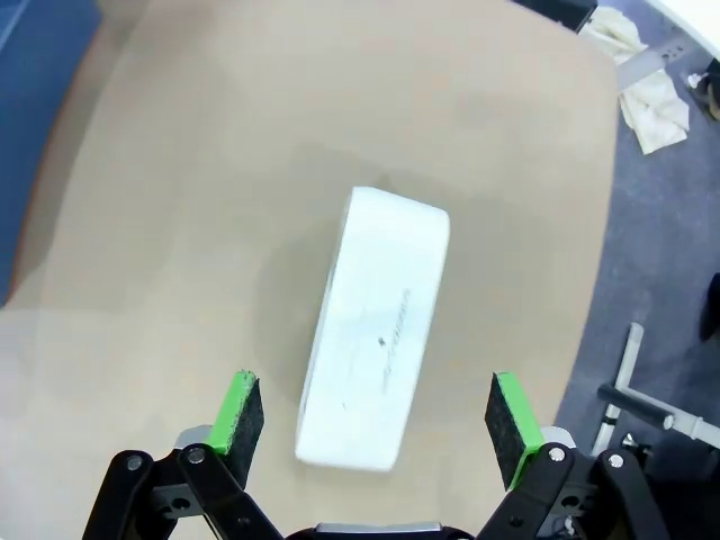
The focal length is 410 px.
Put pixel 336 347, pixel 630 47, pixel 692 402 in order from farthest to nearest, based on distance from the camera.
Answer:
pixel 692 402
pixel 630 47
pixel 336 347

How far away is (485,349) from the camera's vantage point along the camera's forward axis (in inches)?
10.15

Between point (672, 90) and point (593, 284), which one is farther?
point (672, 90)

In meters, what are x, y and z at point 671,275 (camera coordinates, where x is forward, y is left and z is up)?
(1.097, -1.051, 0.010)

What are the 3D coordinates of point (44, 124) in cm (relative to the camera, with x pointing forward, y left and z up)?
(21.7, 23.1, 11.2)

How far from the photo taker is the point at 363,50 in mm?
250

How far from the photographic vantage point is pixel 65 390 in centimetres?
23.3

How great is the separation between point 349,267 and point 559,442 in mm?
111

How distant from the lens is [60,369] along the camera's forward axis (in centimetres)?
23.3

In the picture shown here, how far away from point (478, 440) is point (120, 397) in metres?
0.249

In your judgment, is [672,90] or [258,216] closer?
[258,216]

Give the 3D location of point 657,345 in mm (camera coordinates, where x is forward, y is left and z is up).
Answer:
(1096, -993, -228)

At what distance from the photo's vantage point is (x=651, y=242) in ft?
3.565

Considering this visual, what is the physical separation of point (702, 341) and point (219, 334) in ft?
5.358

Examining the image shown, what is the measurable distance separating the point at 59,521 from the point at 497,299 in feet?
1.309

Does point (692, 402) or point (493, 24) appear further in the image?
point (692, 402)

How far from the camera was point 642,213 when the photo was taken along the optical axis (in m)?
1.081

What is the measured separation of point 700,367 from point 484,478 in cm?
147.9

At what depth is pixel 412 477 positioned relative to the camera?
0.835ft

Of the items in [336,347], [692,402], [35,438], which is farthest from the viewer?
[692,402]

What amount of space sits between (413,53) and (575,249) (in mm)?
180

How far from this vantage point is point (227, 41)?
9.53 inches

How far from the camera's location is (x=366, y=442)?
17.7 centimetres
